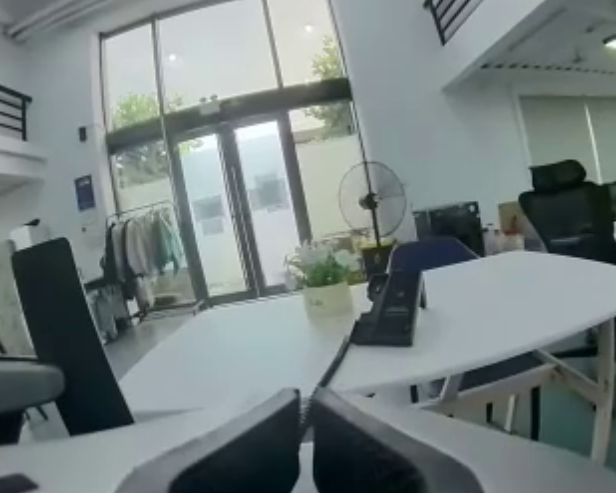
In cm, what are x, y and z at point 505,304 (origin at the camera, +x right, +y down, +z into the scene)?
(41.3, 12.1, 56.0)

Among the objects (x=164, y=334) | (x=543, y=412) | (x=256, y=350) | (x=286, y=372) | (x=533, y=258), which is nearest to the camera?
(x=286, y=372)

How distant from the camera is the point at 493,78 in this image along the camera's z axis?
11.794 feet

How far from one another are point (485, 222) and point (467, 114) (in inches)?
58.82

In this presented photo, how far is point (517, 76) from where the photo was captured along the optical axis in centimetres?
358.7

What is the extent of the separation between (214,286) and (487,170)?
406.9cm

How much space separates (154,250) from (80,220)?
1.412 metres

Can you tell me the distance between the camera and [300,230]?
397.3cm

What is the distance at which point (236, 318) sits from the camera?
0.883 m

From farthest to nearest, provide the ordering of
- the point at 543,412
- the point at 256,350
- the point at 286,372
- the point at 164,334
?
the point at 164,334
the point at 543,412
the point at 256,350
the point at 286,372

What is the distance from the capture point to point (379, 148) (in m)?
3.725

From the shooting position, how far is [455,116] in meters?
3.649

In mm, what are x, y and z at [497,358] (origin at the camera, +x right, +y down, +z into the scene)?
(285, 169, 396)

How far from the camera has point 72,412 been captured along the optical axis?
0.145 metres

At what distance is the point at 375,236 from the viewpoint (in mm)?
3283

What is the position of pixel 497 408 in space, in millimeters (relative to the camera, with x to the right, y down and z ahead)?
(867, 741, 1152)

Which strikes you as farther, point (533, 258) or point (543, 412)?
point (543, 412)

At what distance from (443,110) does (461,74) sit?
1.888 feet

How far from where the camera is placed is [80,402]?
0.149m

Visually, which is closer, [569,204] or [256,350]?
[256,350]

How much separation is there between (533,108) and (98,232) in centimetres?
645.2

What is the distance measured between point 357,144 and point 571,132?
11.299ft

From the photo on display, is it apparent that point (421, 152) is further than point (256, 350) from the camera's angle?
Yes
